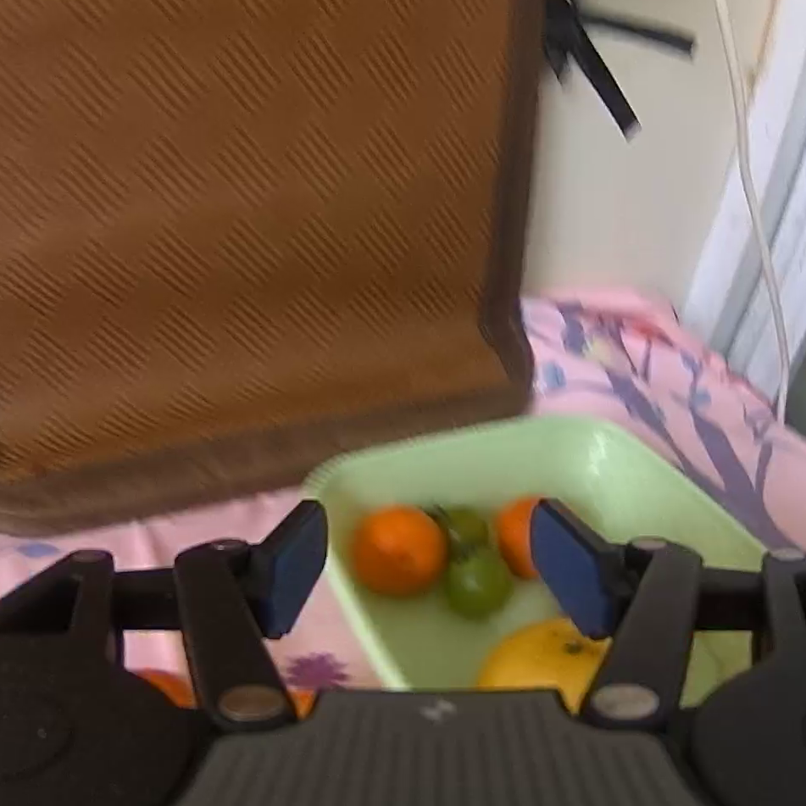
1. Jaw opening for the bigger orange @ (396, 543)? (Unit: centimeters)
3.9 cm
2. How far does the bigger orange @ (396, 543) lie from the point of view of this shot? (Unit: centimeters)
25.0 cm
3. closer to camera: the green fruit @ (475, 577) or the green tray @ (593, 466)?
The green fruit
